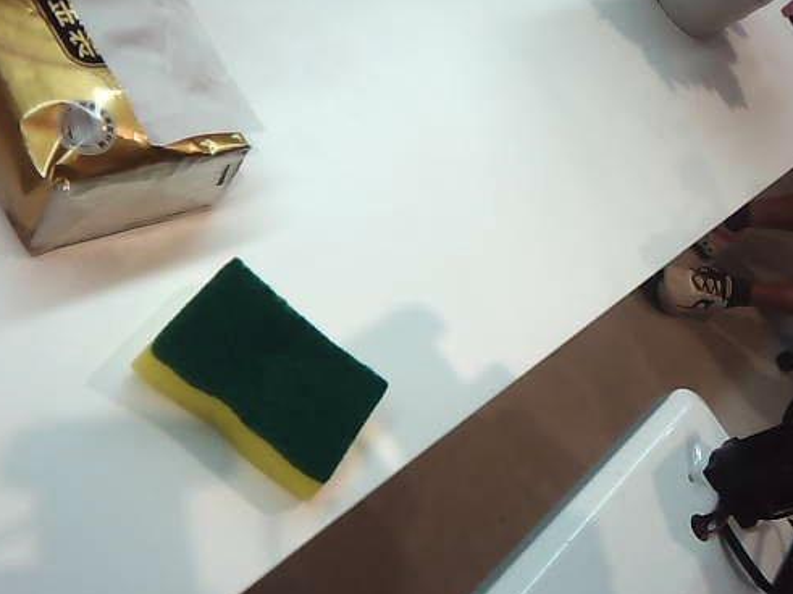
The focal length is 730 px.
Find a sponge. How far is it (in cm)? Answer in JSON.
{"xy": [265, 370], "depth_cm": 35.0}
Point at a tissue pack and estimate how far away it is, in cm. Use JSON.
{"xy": [71, 112], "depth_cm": 30.5}
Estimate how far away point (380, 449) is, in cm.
40.3
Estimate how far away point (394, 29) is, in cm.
55.4
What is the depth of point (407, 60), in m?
0.55
